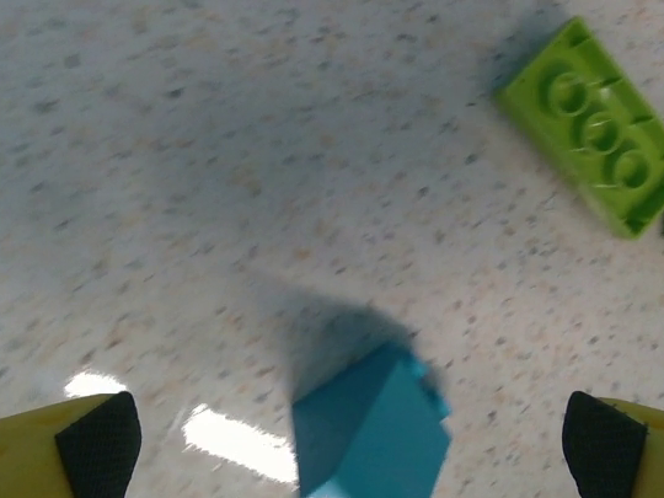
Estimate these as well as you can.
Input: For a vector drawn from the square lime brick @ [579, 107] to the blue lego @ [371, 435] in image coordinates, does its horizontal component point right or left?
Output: Left.
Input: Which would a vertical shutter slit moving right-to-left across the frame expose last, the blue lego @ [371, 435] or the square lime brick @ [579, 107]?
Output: The blue lego.
